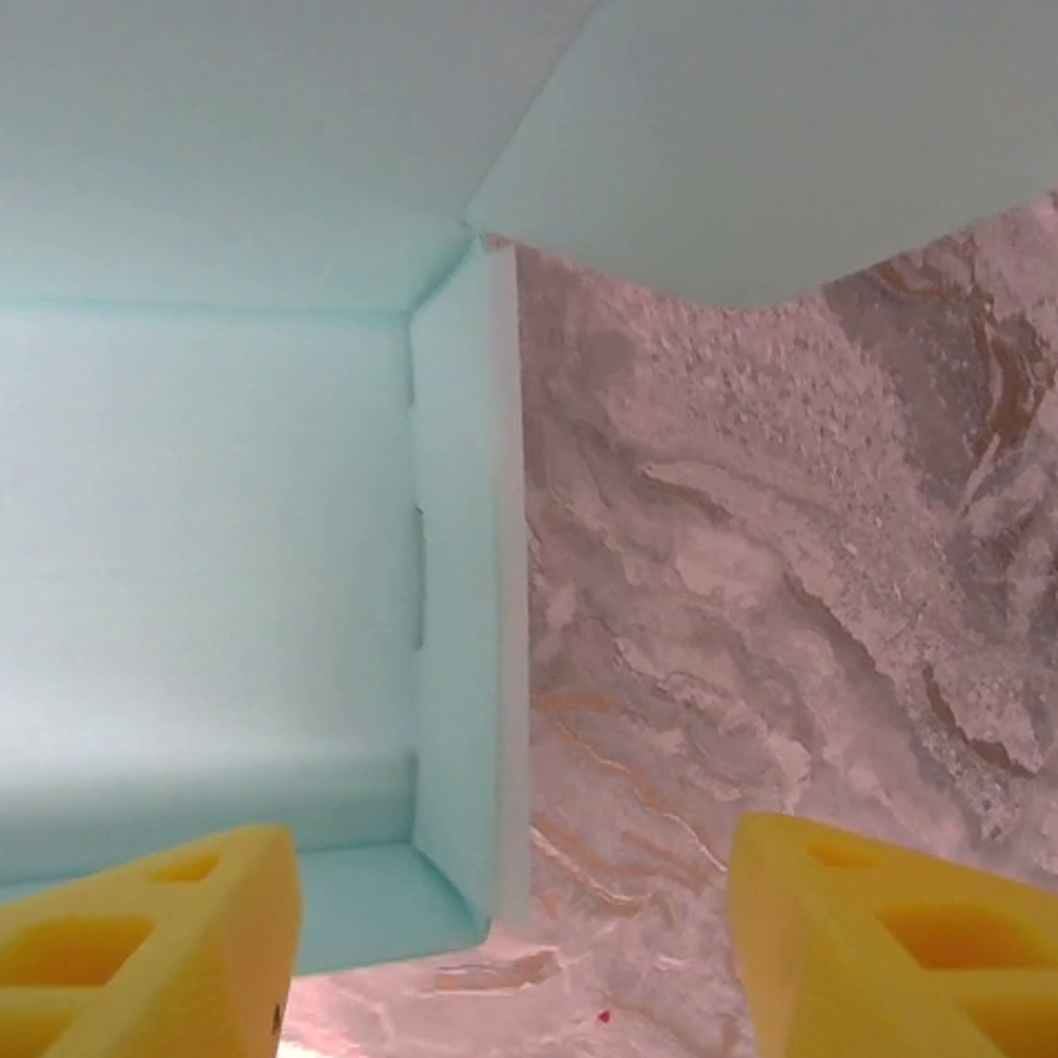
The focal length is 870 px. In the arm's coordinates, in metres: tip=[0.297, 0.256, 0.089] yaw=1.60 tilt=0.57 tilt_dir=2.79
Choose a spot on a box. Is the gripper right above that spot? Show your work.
Box: pixel (158, 533)
Where the gripper would land: (433, 768)
Error right in the picture: about -0.047 m
Error up in the picture: about 0.042 m
Picture right, in the arm's axes = (cos(yaw), sin(yaw)) = (cos(1.60), sin(1.60)) = (-0.029, 1.000)
Picture up, in the arm's axes = (-sin(yaw), cos(yaw)) = (-1.000, -0.029)
Move = error right * picture right + error up * picture up = -0.047 * (-0.029, 1.000) + 0.042 * (-1.000, -0.029) = (-0.041, -0.048) m
Target = tip + move = (0.297, 0.256) + (-0.041, -0.048) = (0.256, 0.208) m
Distance to move = sqrt((-0.041)^2 + (-0.048)^2) = 0.063 m
Lined up (within 0.02 m)? 0.063 >= 0.02, so no
